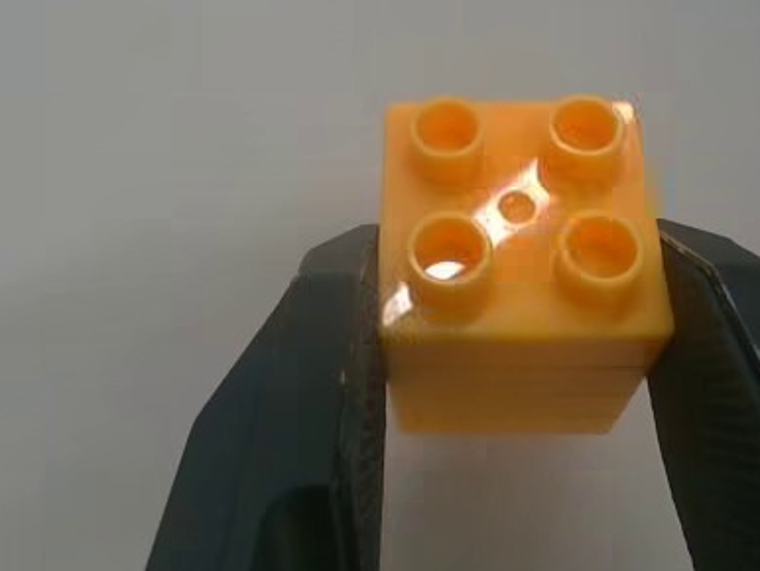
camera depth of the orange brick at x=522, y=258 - 85 millimetres
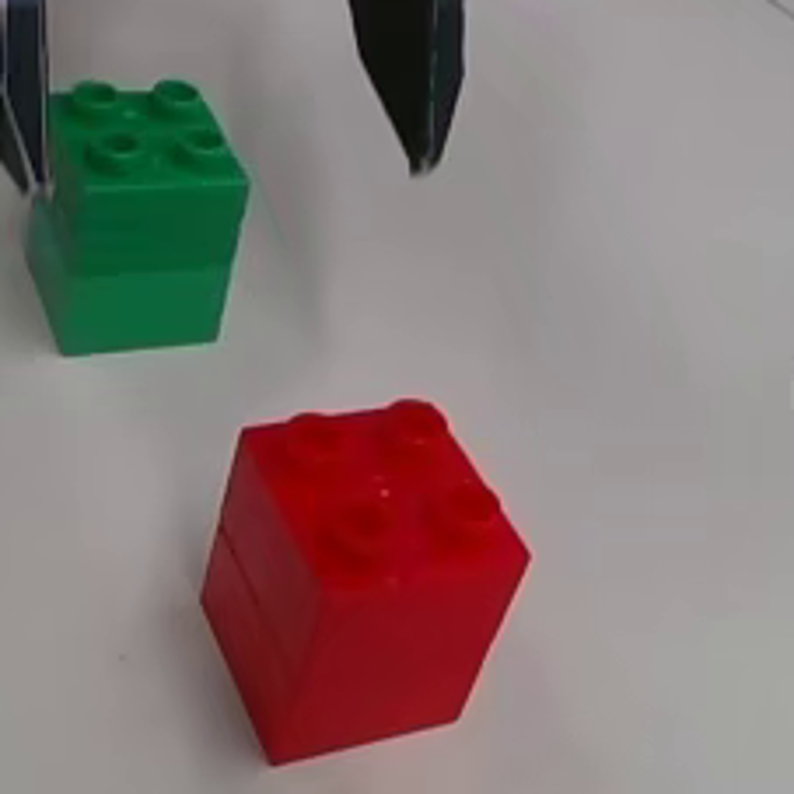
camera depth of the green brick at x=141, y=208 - 231 millimetres
